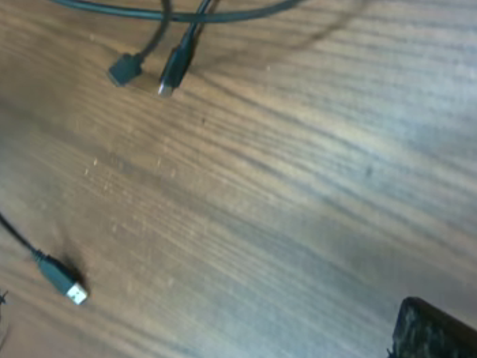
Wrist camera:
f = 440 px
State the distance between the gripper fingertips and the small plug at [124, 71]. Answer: approx. 23.0 cm
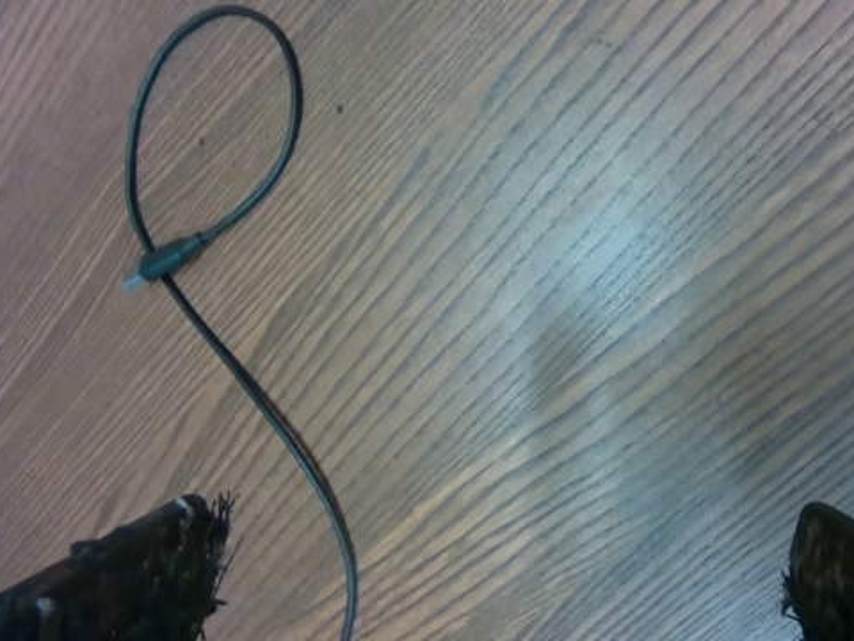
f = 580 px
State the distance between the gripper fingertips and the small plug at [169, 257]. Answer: approx. 28.3 cm
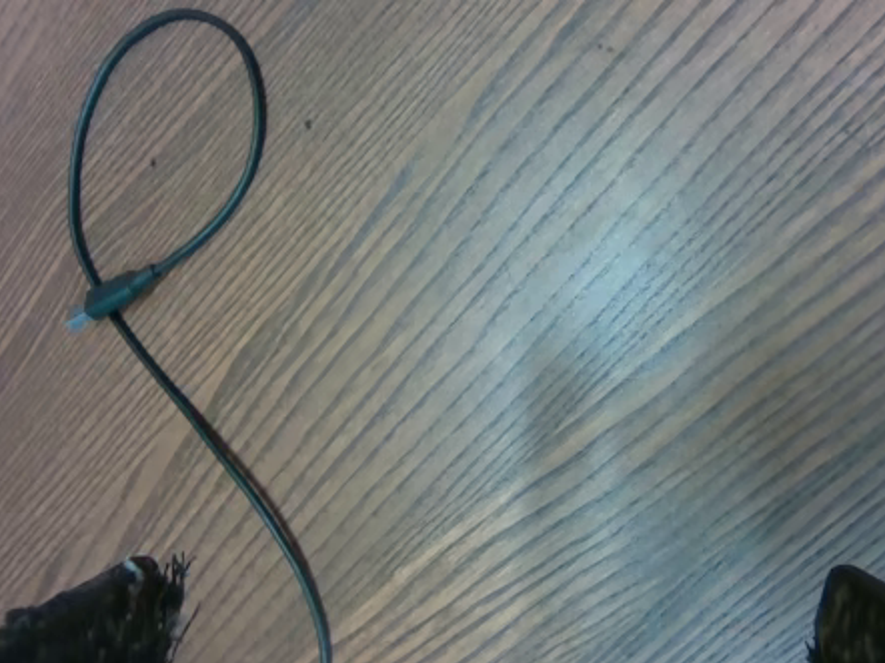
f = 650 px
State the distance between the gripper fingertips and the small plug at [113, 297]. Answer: approx. 28.5 cm
